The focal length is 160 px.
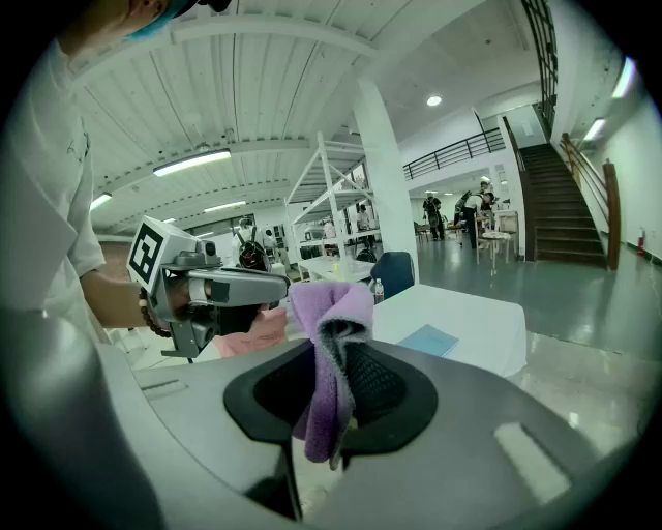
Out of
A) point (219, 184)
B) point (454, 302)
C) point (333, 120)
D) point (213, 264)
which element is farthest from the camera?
point (219, 184)

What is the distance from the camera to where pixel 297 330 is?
71.65 inches

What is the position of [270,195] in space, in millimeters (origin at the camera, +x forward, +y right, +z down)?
(4356, -1886, -2048)

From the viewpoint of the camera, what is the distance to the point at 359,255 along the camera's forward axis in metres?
2.336

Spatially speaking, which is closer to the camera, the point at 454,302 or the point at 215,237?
the point at 454,302

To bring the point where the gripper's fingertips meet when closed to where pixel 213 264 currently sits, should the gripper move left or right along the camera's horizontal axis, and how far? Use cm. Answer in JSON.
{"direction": "left", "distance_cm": 15.5}

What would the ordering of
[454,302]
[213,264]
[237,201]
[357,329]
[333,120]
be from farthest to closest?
[237,201] → [333,120] → [454,302] → [213,264] → [357,329]

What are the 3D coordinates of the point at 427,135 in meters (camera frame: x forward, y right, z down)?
(4.496, 3.690, -4.945)

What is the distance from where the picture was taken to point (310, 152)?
8.980 ft

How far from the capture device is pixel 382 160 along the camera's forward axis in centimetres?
122.1

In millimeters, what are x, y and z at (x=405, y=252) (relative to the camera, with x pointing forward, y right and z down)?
(1239, 616, -87)

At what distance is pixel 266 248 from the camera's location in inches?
74.69

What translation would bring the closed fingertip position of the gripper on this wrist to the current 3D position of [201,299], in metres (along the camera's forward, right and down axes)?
(0.027, -0.130, -0.014)

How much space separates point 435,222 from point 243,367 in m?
5.627

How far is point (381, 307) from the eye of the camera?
76.7 centimetres

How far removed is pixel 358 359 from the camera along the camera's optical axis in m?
0.088

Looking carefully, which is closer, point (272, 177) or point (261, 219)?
point (272, 177)

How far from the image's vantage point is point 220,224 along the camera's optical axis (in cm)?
429.7

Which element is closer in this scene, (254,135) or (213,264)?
(213,264)

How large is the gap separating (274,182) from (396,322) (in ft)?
14.890

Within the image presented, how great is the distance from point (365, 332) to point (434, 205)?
5654 millimetres

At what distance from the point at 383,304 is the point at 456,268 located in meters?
2.168

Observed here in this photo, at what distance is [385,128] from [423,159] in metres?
5.760

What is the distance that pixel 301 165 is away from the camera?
10.645 ft

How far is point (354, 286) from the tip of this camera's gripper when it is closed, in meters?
0.045

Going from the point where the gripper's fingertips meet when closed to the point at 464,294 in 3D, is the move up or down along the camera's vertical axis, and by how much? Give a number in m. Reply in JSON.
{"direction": "down", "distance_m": 0.112}

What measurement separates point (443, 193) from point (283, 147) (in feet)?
19.789
